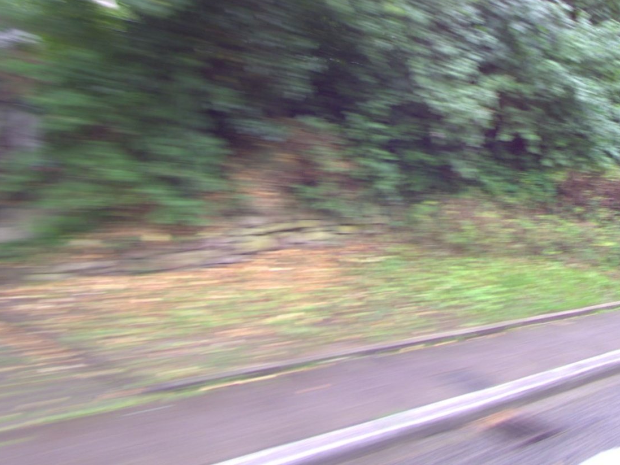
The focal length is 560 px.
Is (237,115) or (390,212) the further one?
(390,212)

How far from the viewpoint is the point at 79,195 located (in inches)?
261

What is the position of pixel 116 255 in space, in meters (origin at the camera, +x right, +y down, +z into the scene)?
(-2.13, 0.24, 6.58)

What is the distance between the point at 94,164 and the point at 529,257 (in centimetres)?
614

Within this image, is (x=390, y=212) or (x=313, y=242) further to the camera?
(x=390, y=212)

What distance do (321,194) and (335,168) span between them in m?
0.40

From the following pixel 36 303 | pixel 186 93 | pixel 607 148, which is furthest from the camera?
pixel 607 148

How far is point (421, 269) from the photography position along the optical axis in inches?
291

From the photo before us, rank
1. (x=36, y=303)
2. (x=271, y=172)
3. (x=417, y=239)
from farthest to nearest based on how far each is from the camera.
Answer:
1. (x=417, y=239)
2. (x=271, y=172)
3. (x=36, y=303)

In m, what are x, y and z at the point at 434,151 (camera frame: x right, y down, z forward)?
(1.99, -1.23, 8.73)

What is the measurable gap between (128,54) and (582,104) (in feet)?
24.7

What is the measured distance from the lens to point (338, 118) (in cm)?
868

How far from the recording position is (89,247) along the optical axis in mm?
6597

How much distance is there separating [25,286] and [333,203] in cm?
367

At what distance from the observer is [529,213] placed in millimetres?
9052

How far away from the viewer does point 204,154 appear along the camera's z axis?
26.8 feet

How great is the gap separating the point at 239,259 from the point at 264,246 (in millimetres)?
376

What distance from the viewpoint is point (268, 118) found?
8342 millimetres

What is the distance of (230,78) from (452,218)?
3742 mm

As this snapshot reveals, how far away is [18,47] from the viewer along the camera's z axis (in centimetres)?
639

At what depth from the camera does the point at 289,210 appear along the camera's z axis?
7.44m

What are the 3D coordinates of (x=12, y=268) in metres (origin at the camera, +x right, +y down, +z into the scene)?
(-3.13, 0.35, 6.44)
